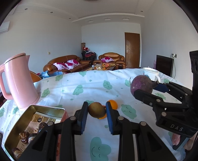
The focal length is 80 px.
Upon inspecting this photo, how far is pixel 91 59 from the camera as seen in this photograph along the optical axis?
152.64 inches

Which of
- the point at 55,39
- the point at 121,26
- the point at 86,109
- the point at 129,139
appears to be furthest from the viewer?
the point at 121,26

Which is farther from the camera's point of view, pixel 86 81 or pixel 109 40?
pixel 109 40

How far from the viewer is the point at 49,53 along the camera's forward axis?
7.399 feet

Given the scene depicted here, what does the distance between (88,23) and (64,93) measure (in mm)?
4843

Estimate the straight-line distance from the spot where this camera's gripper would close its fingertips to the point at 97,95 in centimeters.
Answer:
17.9

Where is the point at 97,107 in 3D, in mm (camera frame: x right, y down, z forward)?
(0, 33, 109)

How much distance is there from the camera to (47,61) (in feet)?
7.337

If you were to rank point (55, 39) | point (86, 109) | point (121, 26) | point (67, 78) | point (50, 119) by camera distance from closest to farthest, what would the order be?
point (86, 109), point (50, 119), point (67, 78), point (55, 39), point (121, 26)

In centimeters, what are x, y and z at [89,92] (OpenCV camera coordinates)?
(-3.5, 3.3, 33.0)

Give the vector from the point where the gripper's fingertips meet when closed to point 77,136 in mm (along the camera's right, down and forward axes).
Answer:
(-47, 89, 15)

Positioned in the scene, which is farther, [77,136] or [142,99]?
[77,136]

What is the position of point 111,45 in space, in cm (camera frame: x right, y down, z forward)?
(79.4, -219.5, 380.3)

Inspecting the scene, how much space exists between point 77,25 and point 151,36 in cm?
395.2

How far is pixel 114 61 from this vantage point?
10.925 ft

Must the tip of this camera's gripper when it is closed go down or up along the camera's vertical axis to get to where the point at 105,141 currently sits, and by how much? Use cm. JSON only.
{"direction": "down", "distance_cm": 9.2}

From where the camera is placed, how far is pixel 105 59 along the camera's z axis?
132.39 inches

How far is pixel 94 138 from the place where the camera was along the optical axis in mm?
142

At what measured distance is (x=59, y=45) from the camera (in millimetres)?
2659

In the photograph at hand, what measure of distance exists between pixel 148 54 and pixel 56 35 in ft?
13.256

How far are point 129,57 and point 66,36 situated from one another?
351.1cm

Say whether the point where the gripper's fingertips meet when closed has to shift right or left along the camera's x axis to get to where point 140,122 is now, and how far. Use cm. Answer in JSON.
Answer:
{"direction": "right", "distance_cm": 4.8}

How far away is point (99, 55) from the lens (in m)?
4.205

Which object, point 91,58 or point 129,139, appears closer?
point 129,139

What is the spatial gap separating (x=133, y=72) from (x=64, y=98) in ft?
1.344

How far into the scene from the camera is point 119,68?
10.038 feet

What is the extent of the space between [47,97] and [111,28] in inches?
180.91
